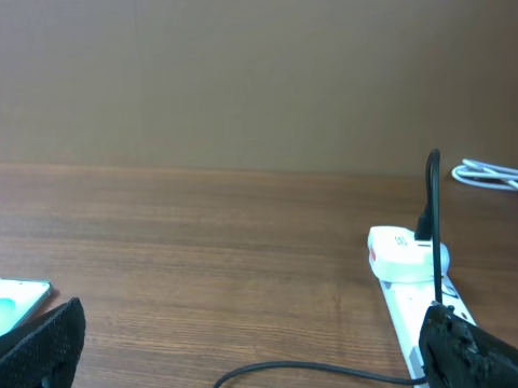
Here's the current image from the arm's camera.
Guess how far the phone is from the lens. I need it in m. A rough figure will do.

~0.34 metres.

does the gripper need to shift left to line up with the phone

Yes.

